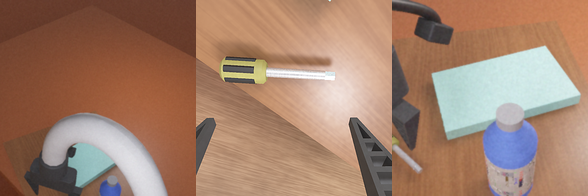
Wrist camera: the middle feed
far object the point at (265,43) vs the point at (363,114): The point at (363,114)
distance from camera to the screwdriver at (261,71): 17 centimetres
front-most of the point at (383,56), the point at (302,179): The point at (383,56)
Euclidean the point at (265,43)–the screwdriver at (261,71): 3 centimetres
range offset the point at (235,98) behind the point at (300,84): 36 centimetres
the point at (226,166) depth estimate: 41 centimetres
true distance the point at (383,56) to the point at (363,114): 8 centimetres
